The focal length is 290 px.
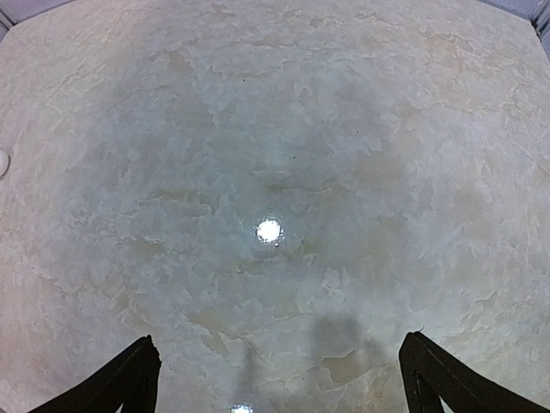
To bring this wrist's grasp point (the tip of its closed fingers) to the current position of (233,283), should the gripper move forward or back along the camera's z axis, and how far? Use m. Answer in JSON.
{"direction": "forward", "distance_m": 0.146}

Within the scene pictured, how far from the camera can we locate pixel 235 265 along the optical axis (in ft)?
0.797

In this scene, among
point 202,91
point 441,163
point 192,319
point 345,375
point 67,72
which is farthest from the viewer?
point 67,72

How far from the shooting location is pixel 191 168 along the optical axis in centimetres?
26.9

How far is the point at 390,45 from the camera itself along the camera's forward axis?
0.294 meters

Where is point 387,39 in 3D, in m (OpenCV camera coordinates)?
(0.133, -0.199, 0.297)

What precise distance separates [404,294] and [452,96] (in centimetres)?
22.1

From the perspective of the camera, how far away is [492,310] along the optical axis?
0.702ft

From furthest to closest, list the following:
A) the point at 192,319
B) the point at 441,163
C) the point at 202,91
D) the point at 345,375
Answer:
1. the point at 202,91
2. the point at 441,163
3. the point at 192,319
4. the point at 345,375

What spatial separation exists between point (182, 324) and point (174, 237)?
0.078m

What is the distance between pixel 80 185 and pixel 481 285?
0.424 meters

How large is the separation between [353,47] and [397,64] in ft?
0.175

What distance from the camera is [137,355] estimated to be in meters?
0.079

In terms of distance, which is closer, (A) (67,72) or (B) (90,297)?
(B) (90,297)

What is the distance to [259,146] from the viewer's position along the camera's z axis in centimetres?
26.9

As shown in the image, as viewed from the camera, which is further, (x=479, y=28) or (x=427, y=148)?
(x=479, y=28)

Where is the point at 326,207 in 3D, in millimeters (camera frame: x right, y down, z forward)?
(43, 2, 250)

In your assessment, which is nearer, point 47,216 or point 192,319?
point 192,319

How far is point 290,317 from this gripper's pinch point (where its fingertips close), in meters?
0.142

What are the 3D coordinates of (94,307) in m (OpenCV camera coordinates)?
(-0.180, 0.101, 0.240)

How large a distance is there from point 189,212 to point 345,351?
18.2 centimetres

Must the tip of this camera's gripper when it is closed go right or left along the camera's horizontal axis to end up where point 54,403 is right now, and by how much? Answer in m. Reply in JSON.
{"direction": "left", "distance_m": 0.057}

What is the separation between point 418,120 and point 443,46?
0.134 meters

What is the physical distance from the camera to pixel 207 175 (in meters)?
0.265

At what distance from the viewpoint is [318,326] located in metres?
0.226

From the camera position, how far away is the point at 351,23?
30.6 cm

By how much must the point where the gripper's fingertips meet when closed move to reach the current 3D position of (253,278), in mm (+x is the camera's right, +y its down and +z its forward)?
(-20, 8, 146)
